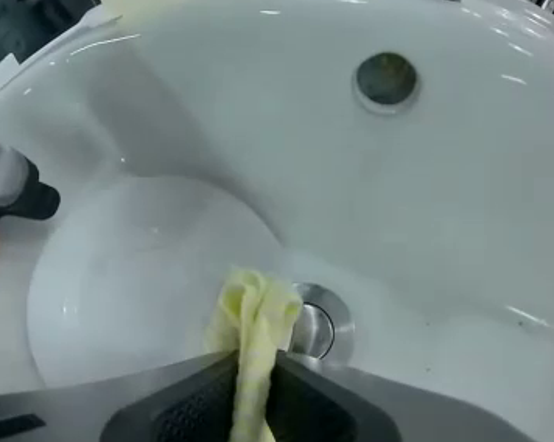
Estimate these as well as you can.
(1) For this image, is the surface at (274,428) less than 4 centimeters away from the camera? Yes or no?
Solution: no
